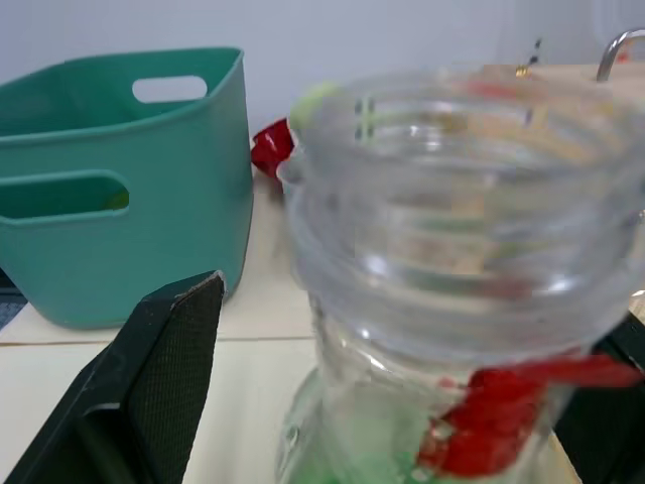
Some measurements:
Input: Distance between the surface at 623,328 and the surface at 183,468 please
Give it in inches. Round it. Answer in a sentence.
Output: The actual distance between the surface at 623,328 and the surface at 183,468 is close to 3 in.
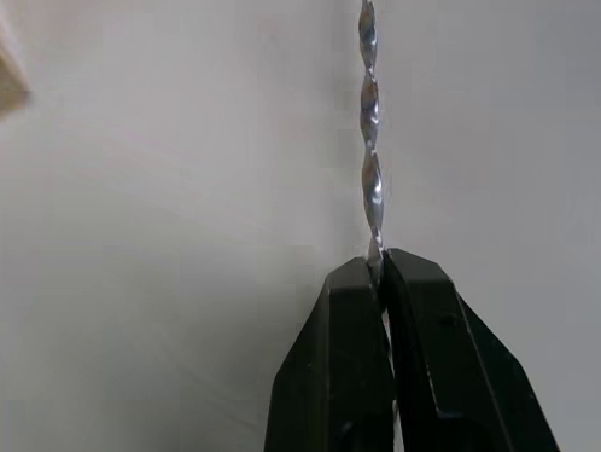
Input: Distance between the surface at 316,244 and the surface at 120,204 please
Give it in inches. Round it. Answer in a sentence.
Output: The actual distance between the surface at 316,244 and the surface at 120,204 is close to 2 in.
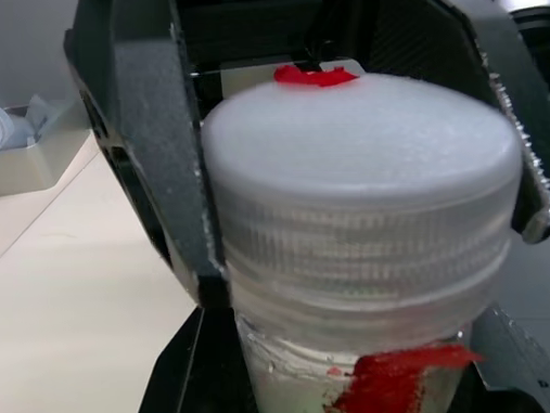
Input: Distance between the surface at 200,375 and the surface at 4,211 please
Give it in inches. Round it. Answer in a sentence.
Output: The actual distance between the surface at 200,375 and the surface at 4,211 is close to 20 in.
